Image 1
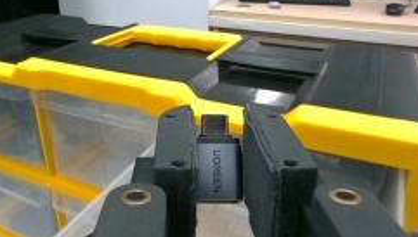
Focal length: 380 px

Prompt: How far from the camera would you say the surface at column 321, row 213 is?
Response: Somewhere near 0.069 m.

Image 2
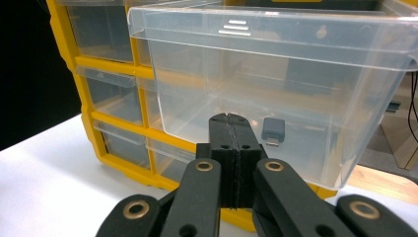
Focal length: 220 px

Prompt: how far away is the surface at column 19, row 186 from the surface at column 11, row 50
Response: Looks like 1.103 m.

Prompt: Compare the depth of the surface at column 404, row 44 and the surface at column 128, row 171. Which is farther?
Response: the surface at column 128, row 171

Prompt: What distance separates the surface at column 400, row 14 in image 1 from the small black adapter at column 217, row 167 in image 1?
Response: About 1.437 m.

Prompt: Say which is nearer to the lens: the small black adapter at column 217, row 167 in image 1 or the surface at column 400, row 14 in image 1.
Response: The small black adapter at column 217, row 167 in image 1 is in front.

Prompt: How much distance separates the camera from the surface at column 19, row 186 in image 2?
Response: Looks like 0.377 m.

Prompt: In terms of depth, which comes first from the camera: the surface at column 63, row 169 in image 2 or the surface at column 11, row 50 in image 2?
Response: The surface at column 63, row 169 in image 2, by the look of it.

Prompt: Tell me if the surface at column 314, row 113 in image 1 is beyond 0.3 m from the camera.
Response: nope

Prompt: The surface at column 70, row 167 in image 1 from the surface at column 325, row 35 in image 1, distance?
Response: approx 1.134 m

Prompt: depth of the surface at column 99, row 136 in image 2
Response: I'd say 0.395 m.

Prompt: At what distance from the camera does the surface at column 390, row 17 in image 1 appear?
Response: It's about 1.300 m away.

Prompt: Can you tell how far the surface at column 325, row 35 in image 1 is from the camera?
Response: Approximately 1.266 m.

